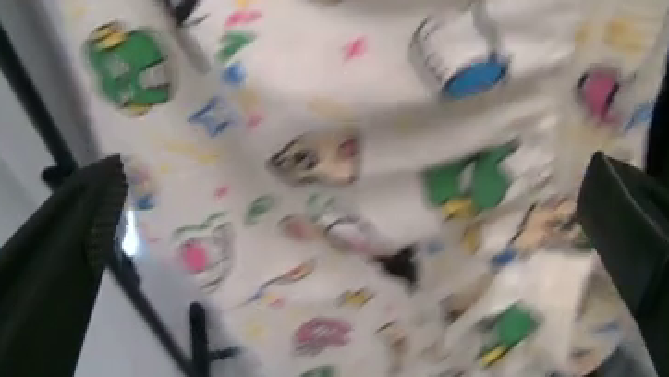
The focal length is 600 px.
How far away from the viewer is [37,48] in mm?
940

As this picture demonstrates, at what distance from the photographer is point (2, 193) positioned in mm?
1157

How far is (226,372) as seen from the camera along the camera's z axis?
4.102 ft

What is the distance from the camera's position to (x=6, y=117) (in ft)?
3.34

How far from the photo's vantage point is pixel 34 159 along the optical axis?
3.649 ft

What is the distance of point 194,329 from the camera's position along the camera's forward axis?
4.206ft

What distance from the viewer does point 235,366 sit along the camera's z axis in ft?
4.13
